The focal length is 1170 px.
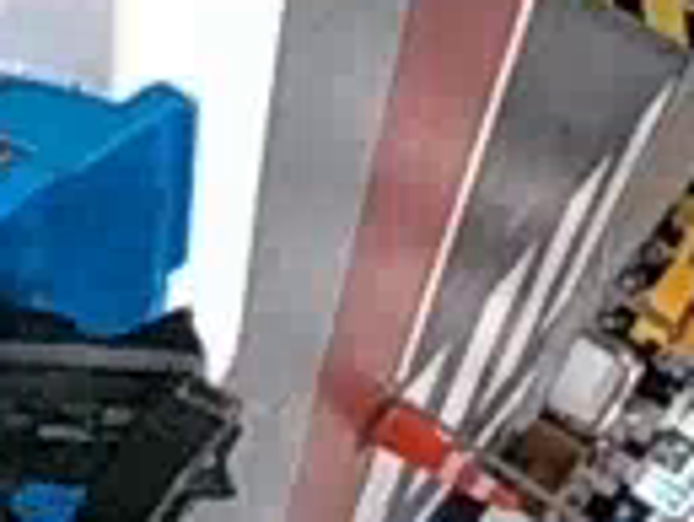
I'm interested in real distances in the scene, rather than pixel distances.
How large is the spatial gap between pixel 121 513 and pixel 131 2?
9.30 inches

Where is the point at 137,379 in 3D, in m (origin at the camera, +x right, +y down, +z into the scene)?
(-0.089, 0.051, 0.488)

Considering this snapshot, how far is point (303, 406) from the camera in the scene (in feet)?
13.692

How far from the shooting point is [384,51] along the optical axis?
3.016m

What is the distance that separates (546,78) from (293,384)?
61.63 inches

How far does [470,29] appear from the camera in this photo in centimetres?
350.2

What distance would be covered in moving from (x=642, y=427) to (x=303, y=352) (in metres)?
7.207

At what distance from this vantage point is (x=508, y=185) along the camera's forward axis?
194.85 inches

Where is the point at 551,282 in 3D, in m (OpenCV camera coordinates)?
(1.214, 0.142, 7.036)

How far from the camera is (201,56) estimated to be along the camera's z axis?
624mm

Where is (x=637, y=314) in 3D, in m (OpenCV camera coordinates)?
(2.406, 0.466, 9.786)

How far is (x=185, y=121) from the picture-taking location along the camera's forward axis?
0.482 meters

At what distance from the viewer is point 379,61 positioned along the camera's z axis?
3.038m

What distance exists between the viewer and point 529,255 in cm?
611.0

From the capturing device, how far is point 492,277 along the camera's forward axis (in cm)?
563.2

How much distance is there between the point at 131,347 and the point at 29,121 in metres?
0.106
